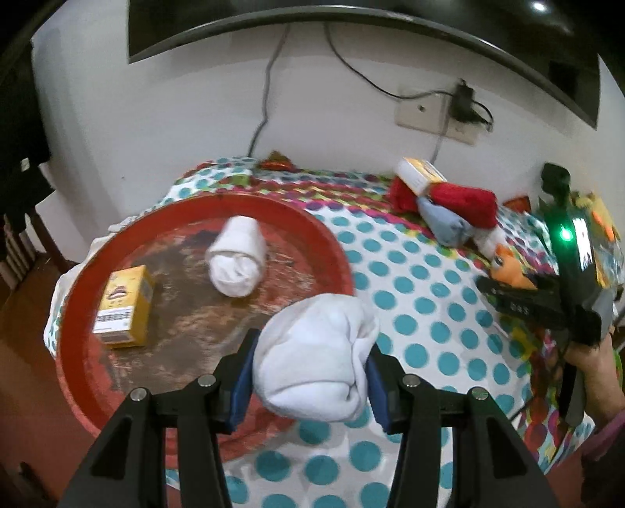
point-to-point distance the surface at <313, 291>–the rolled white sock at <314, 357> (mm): 154
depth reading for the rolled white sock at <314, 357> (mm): 83
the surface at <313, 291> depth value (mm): 237
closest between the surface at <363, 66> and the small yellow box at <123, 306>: small yellow box at <123, 306>
